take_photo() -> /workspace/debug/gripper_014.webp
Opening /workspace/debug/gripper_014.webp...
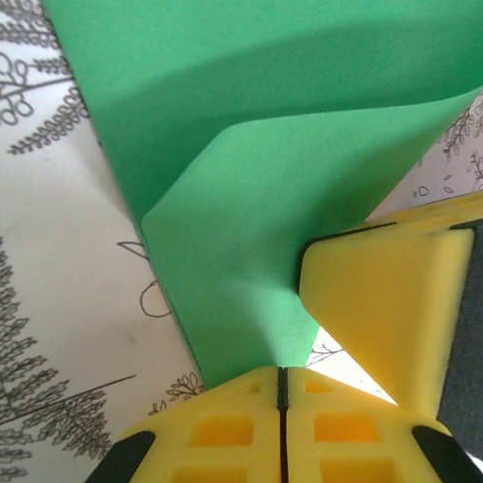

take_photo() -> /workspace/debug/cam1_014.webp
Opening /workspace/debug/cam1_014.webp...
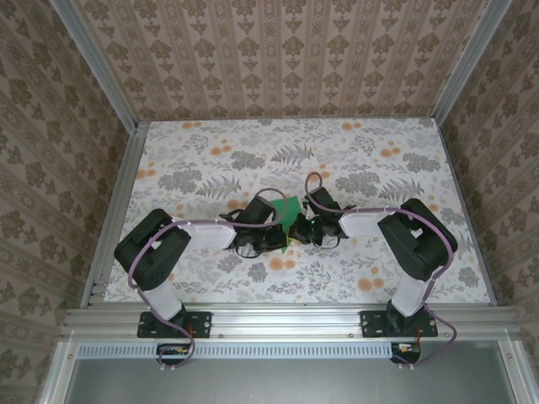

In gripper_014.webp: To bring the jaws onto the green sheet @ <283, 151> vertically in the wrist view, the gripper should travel 55 millimeters up.
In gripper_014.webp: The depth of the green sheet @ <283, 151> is 72 millimeters.
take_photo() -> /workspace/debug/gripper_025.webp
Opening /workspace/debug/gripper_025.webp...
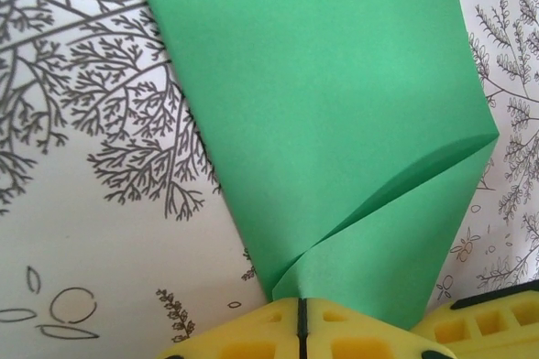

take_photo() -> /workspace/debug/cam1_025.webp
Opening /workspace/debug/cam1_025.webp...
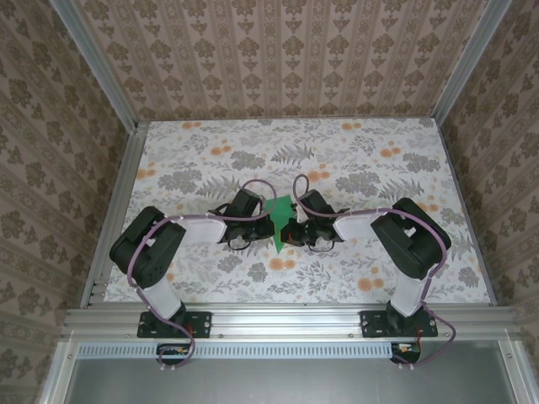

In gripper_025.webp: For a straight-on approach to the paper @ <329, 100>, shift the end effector 7 millimeters right and 51 millimeters up.
